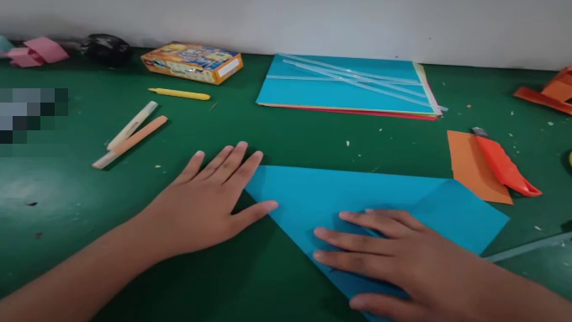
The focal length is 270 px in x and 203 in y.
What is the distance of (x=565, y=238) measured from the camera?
0.283 metres

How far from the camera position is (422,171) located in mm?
347

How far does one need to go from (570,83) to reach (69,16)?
3.236 feet

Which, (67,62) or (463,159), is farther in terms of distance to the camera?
(67,62)

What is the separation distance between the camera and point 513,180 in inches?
12.35

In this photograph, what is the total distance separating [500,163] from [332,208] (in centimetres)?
23.6

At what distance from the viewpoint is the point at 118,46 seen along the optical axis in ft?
1.614

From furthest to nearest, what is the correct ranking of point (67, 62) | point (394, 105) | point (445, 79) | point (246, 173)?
point (67, 62) > point (445, 79) > point (394, 105) > point (246, 173)

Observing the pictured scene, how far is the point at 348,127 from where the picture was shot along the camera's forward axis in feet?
1.339

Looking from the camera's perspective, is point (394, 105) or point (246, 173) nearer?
point (246, 173)

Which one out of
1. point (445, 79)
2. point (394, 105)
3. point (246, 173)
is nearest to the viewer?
point (246, 173)

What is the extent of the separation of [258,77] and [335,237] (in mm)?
389

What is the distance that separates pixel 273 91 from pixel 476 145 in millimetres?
343

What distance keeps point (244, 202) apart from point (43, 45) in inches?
22.12

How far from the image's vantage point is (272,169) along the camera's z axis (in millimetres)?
359

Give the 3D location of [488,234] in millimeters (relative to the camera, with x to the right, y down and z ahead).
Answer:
(221, 107, 289)

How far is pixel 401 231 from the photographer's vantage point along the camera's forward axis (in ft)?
0.877

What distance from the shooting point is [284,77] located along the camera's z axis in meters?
0.479

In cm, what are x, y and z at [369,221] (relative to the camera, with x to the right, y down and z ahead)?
(8.6, 8.0, 28.4)

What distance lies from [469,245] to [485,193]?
0.295 feet

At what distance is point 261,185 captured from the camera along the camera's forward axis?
1.137 feet

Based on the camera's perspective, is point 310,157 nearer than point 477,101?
Yes

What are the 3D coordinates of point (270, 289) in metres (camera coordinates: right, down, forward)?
(-0.011, 0.154, 0.284)
